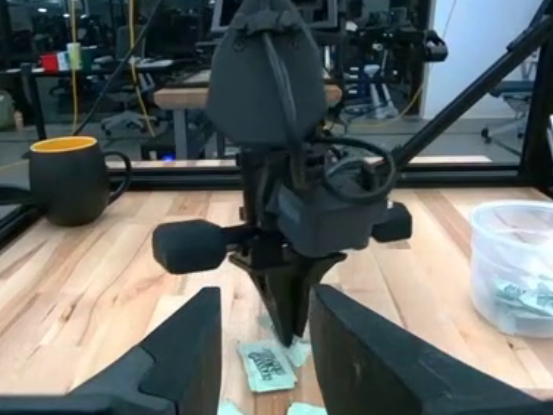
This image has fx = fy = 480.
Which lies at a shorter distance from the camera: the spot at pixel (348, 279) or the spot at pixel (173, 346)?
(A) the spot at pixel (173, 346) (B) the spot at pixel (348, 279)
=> (A) the spot at pixel (173, 346)
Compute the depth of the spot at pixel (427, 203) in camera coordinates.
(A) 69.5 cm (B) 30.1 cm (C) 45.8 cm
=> (A) 69.5 cm
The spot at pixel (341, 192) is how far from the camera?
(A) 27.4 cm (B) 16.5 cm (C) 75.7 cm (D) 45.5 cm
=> (A) 27.4 cm
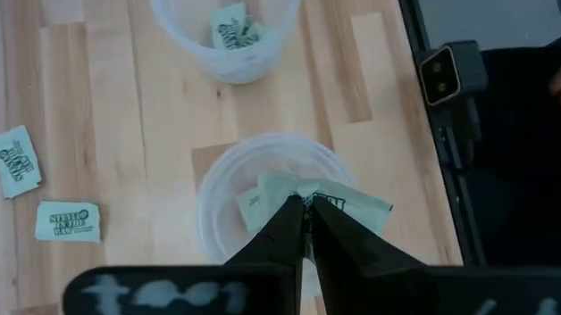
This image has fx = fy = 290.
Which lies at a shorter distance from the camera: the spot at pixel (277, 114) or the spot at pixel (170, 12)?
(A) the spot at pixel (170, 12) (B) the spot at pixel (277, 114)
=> (A) the spot at pixel (170, 12)
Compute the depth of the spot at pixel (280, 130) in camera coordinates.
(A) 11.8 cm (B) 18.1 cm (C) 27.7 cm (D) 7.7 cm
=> (C) 27.7 cm
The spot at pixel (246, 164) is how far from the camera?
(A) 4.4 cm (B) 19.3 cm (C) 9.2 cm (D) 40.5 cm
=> (B) 19.3 cm
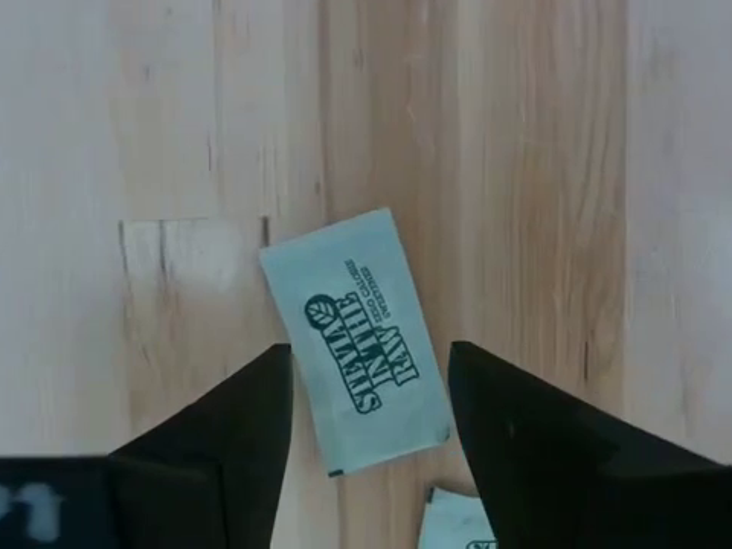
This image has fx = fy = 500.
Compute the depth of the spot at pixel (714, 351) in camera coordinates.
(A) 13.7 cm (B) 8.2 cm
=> (A) 13.7 cm
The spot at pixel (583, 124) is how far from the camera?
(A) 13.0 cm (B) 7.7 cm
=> (A) 13.0 cm
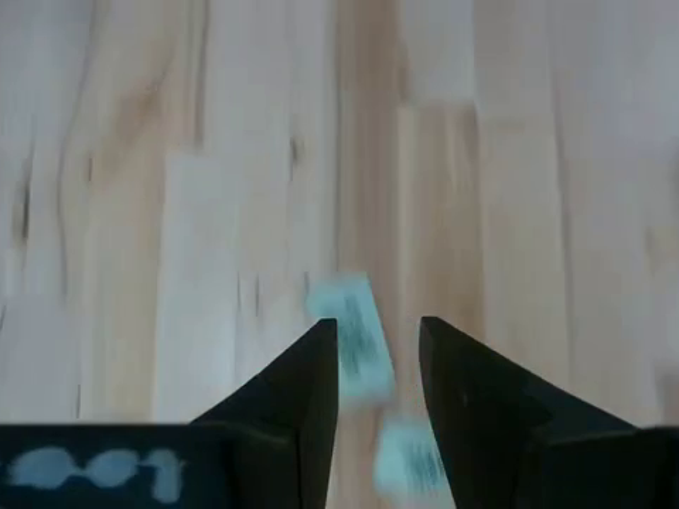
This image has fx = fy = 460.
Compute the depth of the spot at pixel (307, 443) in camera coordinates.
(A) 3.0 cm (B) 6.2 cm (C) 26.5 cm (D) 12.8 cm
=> (B) 6.2 cm
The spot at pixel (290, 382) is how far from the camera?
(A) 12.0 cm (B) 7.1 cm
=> (B) 7.1 cm
